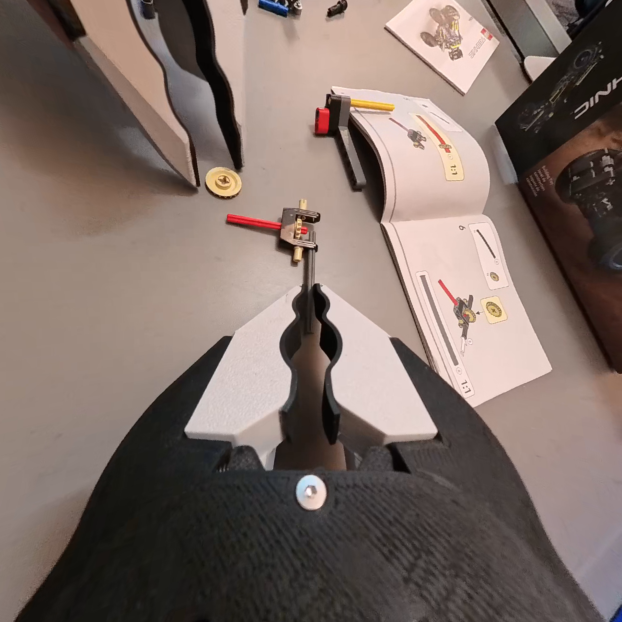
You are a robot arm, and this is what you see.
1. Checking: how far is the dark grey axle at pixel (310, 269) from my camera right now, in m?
Approximately 0.156 m.
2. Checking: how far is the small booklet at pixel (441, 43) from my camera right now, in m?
Approximately 0.277 m.
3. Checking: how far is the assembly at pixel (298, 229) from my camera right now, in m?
Approximately 0.155 m.
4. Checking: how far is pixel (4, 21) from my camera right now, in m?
Approximately 0.147 m.
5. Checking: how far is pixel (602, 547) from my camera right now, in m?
Approximately 0.168 m.
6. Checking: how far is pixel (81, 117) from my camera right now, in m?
Approximately 0.145 m.
